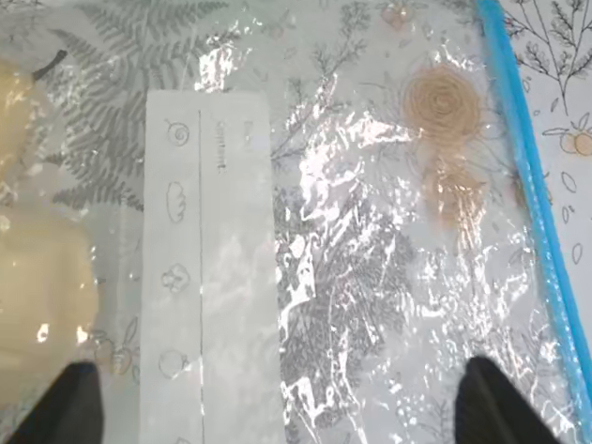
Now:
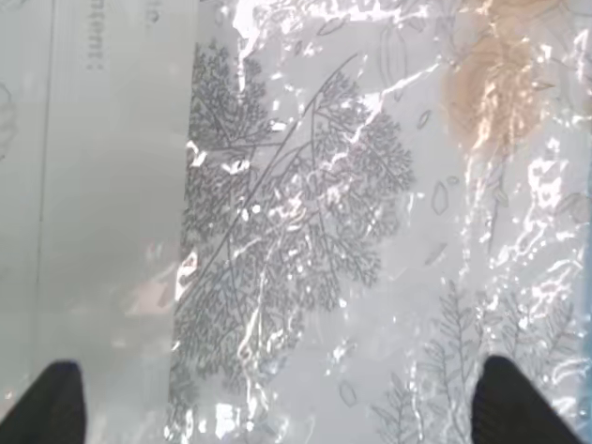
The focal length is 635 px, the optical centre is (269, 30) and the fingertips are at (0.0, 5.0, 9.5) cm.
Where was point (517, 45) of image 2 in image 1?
[457, 162]
